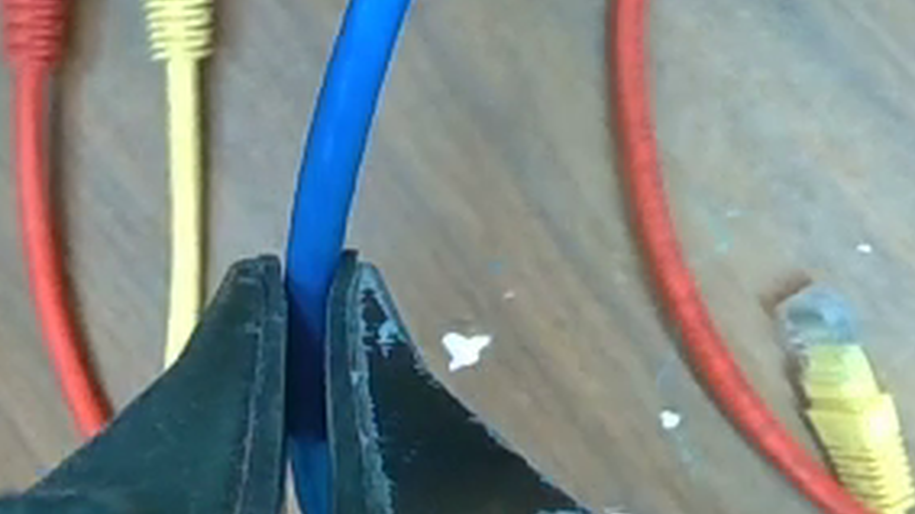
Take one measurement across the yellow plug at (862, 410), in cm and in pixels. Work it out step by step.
Real size ≈ 1.5 cm
Edges: (816, 434), (891, 397)
Apparent size = √((891 - 816)² + (434 - 397)²) = 84 px
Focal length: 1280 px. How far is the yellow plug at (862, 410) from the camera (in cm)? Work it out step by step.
Distance from the camera = focal length · real size / apparent size = 1280 · 1.5 / 84 = 22.9 cm
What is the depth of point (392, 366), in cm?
11.1
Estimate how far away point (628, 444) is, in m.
0.252
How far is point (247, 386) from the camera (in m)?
0.105
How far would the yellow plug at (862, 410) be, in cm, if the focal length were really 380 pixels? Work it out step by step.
Distance from the camera = focal length · real size / apparent size = 380 · 1.5 / 84 = 6.8 cm
